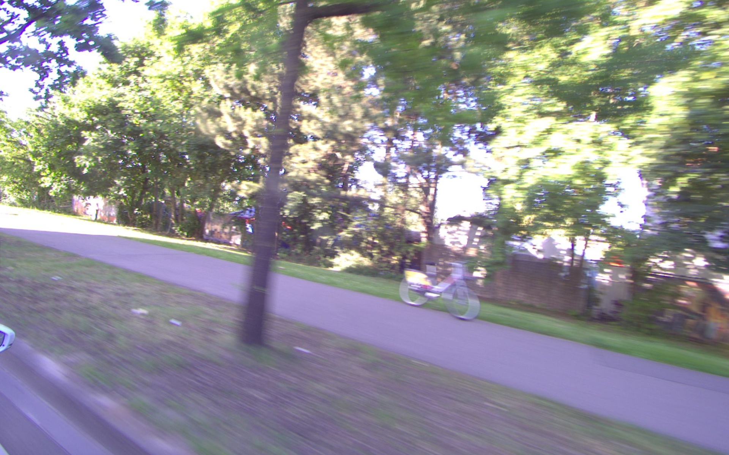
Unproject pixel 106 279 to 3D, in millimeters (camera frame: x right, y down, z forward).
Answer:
(-4604, 713, 6643)

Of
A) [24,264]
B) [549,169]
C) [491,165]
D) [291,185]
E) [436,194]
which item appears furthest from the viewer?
[436,194]

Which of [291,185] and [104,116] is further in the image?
[104,116]

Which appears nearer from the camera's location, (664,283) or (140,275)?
(140,275)

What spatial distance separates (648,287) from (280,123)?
43.4 feet

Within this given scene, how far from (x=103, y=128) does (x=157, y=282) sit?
18.2m

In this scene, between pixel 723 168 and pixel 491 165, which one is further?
pixel 491 165

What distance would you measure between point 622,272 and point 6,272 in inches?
714

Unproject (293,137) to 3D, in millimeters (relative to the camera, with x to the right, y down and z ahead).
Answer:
(-763, -1011, 3938)

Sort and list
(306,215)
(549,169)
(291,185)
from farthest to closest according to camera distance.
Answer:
(306,215) > (291,185) > (549,169)

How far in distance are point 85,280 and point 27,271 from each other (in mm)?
1010

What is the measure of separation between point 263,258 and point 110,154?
64.6 ft

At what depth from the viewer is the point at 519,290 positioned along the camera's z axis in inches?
550

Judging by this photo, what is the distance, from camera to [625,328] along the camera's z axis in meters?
12.2

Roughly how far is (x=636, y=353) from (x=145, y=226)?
30.8m

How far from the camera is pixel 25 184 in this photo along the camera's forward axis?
3460 centimetres

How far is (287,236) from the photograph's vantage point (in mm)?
19268

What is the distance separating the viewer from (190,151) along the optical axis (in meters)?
16.7

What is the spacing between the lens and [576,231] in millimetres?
9928

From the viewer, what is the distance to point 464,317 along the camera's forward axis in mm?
7041

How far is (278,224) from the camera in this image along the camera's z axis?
12.4 feet

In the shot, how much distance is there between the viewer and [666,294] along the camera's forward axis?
11.1 meters

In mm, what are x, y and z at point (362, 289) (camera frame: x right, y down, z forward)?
(-74, 1170, 8692)
